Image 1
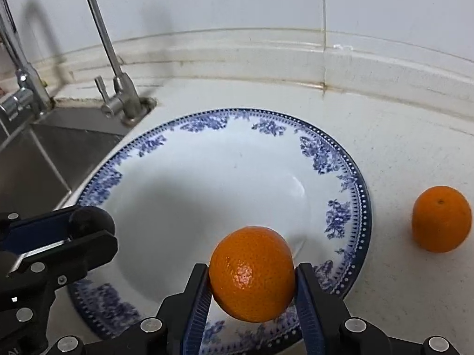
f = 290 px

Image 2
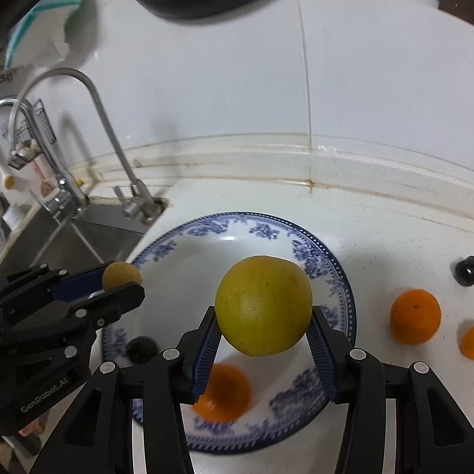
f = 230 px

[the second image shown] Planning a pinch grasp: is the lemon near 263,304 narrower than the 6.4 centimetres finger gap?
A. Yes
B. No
A. Yes
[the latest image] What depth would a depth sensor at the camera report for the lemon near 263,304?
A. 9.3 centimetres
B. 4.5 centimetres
A. 9.3 centimetres
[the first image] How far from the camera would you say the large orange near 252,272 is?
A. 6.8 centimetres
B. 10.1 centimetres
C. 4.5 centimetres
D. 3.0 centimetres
B. 10.1 centimetres
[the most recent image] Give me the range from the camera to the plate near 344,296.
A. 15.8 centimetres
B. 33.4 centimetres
A. 15.8 centimetres
